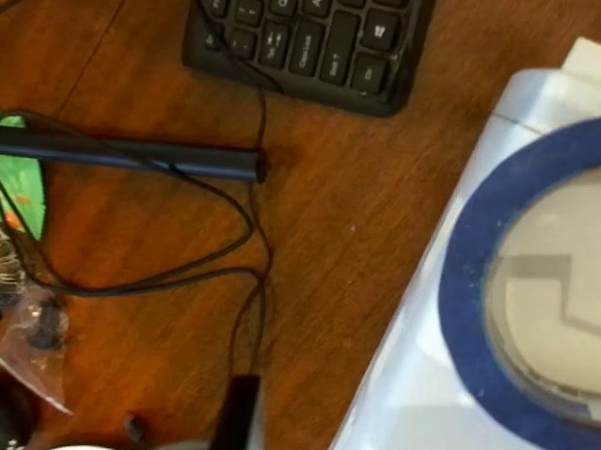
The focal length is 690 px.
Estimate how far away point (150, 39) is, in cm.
43.6
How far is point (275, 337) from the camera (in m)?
0.485
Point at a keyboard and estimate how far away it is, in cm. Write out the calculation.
Pixel: (329, 39)
Endpoints: (182, 51), (420, 51)
Span in pixels = 420 - 182 = 238 px
Physical span: about 14.1 cm
Distance from the camera = focal length * physical span / span in pixels = 690 * 14.1 / 238 = 40.9 cm
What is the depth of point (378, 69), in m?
0.395
